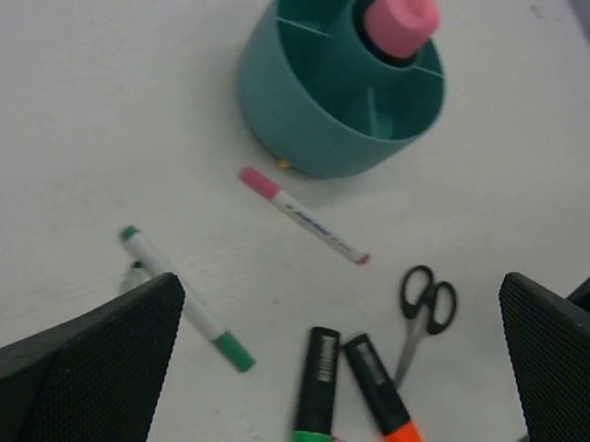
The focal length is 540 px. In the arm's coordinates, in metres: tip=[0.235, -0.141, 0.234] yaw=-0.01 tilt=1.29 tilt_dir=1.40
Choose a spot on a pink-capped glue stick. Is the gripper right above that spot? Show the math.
Pink-capped glue stick: at (405, 15)
Where the gripper would land: (158, 382)
Gap right in the picture ~ 0.087 m
Gap up in the picture ~ 0.212 m
Picture right, in the arm's axes = (cos(yaw), sin(yaw)) = (cos(-0.01), sin(-0.01)) = (1.000, -0.010)
Picture up, in the arm's axes = (-sin(yaw), cos(yaw)) = (0.010, 1.000)
Move = gap right * picture right + gap up * picture up = 0.087 * (1.000, -0.010) + 0.212 * (0.010, 1.000) = (0.089, 0.211) m
Target = tip + move = (0.235, -0.141) + (0.089, 0.211) = (0.324, 0.070) m
Length of the move = sqrt(0.089**2 + 0.211**2) = 0.229 m
Lined up (within 0.02 m)? 0.229 >= 0.02, so no
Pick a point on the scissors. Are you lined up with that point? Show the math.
Scissors: at (426, 303)
Where the gripper would land: (158, 382)
Gap right in the picture ~ 0.212 m
Gap up in the picture ~ 0.078 m
Picture right, in the arm's axes = (cos(yaw), sin(yaw)) = (cos(-0.01), sin(-0.01)) = (1.000, -0.010)
Picture up, in the arm's axes = (-sin(yaw), cos(yaw)) = (0.010, 1.000)
Move = gap right * picture right + gap up * picture up = 0.212 * (1.000, -0.010) + 0.078 * (0.010, 1.000) = (0.213, 0.076) m
Target = tip + move = (0.235, -0.141) + (0.213, 0.076) = (0.448, -0.065) m
Length of the move = sqrt(0.213**2 + 0.076**2) = 0.226 m
Lined up (within 0.02 m)? 0.226 >= 0.02, so no
